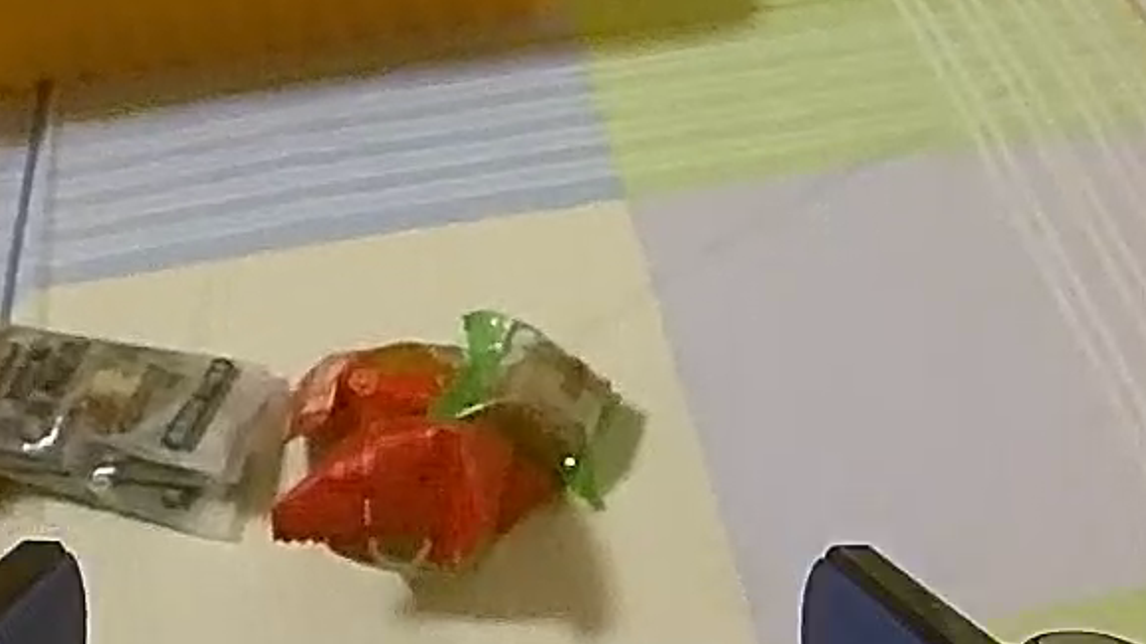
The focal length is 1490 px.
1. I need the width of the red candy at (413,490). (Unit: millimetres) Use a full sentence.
Width-wise, the red candy at (413,490) comes in at 30 millimetres.
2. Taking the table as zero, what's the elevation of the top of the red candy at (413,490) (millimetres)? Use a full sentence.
Measured up from the table, the highest point of the red candy at (413,490) is at 44 millimetres.
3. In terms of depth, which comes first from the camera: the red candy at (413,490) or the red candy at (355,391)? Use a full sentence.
Of the red candy at (413,490) and the red candy at (355,391), the camera is closer to the red candy at (413,490).
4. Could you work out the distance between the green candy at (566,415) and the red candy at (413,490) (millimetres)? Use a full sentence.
The green candy at (566,415) and the red candy at (413,490) sit about 47 millimetres from each other.
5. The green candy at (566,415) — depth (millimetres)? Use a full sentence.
Seen from the camera, the green candy at (566,415) lies at a depth of 317 millimetres.
